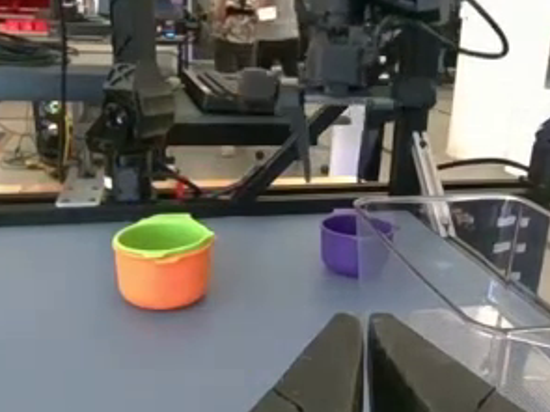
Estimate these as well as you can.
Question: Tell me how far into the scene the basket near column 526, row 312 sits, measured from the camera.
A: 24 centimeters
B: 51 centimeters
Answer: B

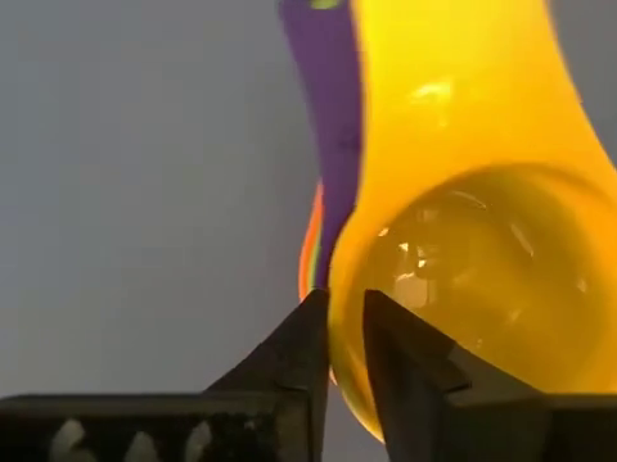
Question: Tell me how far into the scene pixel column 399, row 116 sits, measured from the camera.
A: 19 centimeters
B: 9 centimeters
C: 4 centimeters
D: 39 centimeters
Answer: B

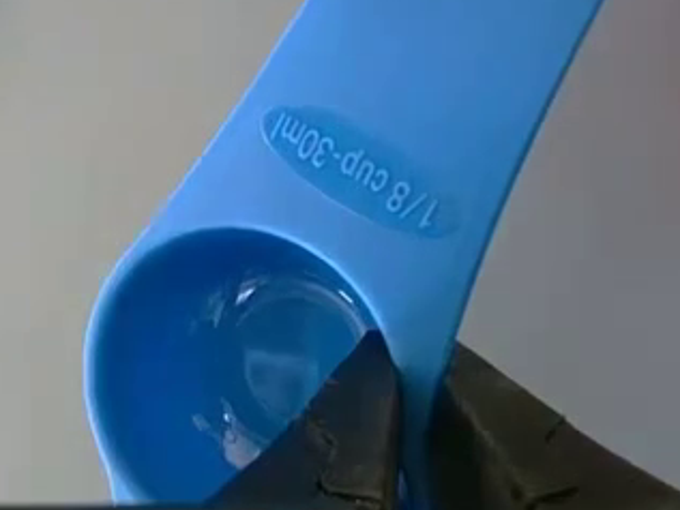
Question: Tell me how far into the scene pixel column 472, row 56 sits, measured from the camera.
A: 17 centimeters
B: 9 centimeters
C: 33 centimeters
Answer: B

